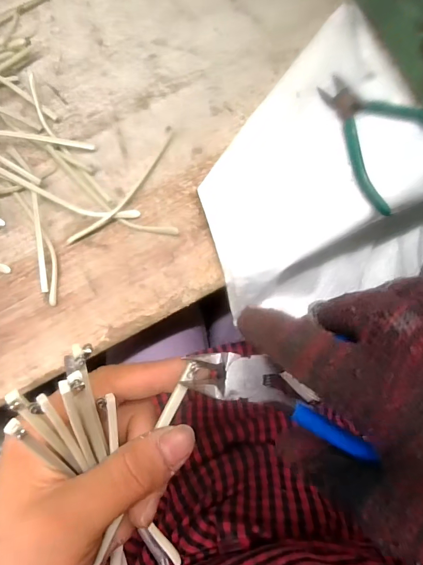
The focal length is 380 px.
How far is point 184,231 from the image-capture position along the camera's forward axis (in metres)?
0.339

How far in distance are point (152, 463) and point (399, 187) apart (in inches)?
12.46

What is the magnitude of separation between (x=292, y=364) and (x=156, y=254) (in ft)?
0.643

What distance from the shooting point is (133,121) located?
0.352 meters

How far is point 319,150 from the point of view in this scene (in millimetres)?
348

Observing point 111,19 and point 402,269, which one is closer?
point 111,19

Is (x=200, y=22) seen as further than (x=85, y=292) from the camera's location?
Yes

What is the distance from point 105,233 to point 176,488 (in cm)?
26.0

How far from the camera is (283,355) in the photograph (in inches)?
6.79

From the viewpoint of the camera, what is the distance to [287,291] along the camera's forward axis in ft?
1.427

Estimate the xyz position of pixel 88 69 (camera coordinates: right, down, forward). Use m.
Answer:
(-0.117, -0.200, 0.358)

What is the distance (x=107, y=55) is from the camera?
0.362m

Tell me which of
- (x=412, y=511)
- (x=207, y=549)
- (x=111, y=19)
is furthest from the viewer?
(x=111, y=19)

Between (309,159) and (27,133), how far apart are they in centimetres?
25.3

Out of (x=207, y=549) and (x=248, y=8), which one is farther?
(x=248, y=8)

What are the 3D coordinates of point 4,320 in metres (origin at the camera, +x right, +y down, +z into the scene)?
(-0.182, 0.034, 0.319)

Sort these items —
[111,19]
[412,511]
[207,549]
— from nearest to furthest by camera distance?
[412,511] → [207,549] → [111,19]

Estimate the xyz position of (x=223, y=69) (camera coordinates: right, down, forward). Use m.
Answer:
(0.009, -0.198, 0.366)

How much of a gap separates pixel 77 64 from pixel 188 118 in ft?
0.389

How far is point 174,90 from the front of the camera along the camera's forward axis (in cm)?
36.0

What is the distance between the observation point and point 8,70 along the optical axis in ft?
1.133

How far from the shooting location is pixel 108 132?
350mm

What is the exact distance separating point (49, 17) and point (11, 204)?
188mm
